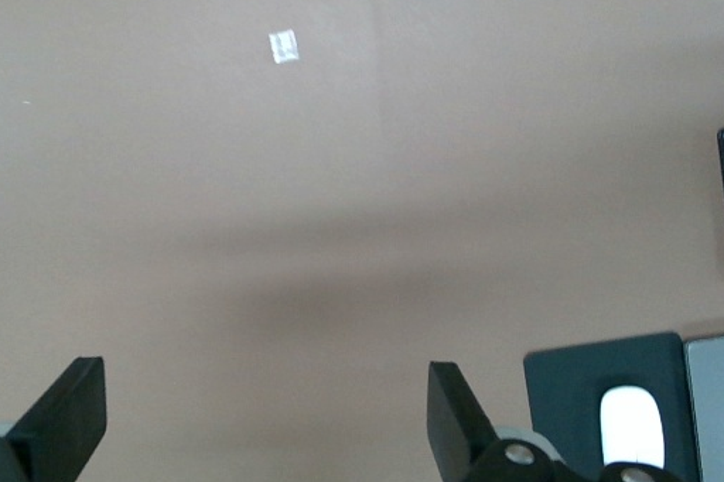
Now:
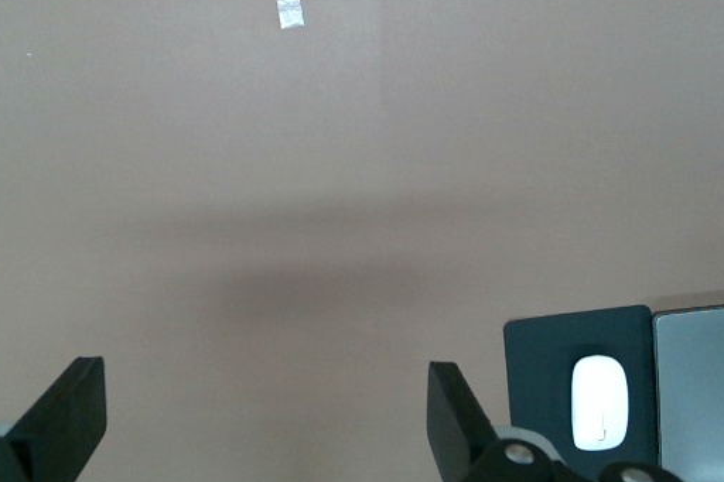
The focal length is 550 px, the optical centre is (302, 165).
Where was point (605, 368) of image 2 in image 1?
[636, 399]
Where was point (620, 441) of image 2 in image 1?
hidden
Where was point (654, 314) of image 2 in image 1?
[684, 341]
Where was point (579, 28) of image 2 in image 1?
[583, 45]
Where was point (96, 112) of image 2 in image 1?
[95, 156]
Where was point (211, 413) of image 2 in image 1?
[224, 458]
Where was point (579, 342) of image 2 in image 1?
[605, 373]
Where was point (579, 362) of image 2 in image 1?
[607, 393]
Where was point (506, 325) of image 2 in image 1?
[527, 357]
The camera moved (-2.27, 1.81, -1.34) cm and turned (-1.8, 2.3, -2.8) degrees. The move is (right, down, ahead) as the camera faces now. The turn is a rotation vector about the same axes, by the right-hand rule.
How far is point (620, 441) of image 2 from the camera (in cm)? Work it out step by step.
In image 1: hidden, so can't triangulate
Depth: about 60.2 cm
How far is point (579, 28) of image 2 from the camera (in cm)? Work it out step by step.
In image 1: (583, 45)
Lens distortion: small
Corrected for the turn = (583, 45) rotated by (1.8, -2.3, 2.8) degrees = (563, 43)
Shift in x = 563 - 579 = -16 px
Pixels from centre = 563 - 302 = 261 px
Depth = (focal length * move right - pixels from centre * move ahead) / shift = (550 * (-2.27) - 261 * (-1.34)) / (-16) = (-1248.5 - (-349.74)) / (-16) = -898.76 / (-16) = 56.2 cm
